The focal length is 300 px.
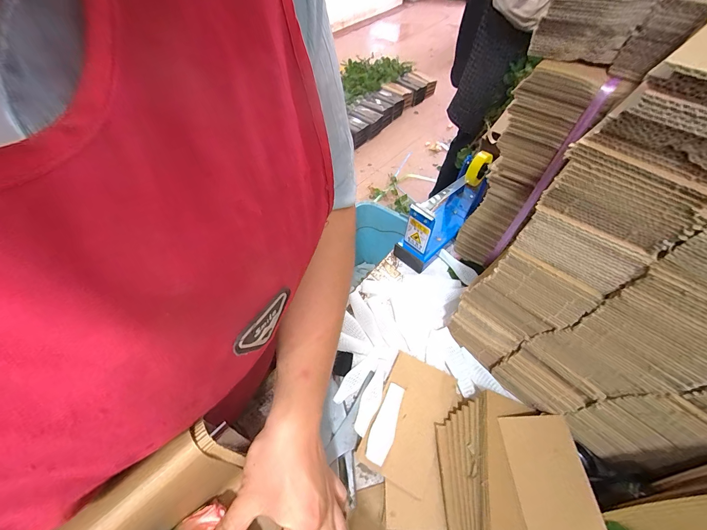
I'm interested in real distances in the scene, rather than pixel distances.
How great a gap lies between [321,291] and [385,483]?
0.225 meters

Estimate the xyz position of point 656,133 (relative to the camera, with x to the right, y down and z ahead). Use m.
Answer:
(0.164, -0.071, 0.164)

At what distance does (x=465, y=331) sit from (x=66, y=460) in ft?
1.250

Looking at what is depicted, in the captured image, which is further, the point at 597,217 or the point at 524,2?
the point at 524,2

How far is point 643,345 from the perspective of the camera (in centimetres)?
23.4

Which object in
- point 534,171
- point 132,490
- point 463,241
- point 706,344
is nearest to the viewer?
point 132,490

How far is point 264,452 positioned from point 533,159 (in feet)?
1.326

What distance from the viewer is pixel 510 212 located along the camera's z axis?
1.347 ft

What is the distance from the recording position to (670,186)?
0.569 feet

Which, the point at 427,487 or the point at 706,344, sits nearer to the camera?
the point at 706,344

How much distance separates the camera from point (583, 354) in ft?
0.920

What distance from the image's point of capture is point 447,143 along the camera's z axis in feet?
7.814

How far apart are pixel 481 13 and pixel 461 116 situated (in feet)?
1.153

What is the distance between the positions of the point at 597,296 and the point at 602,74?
0.656ft

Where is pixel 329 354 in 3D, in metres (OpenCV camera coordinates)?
(-0.022, 0.079, 0.268)

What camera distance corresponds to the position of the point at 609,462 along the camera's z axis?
340 millimetres

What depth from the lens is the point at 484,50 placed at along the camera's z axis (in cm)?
109.9

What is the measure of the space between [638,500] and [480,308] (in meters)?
0.213

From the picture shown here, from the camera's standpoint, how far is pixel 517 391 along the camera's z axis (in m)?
0.376

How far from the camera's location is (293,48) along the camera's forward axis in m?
0.155

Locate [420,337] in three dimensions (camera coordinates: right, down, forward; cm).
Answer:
(9.6, 10.5, 43.5)

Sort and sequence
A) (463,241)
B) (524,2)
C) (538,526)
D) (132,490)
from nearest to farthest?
(132,490) < (538,526) < (463,241) < (524,2)
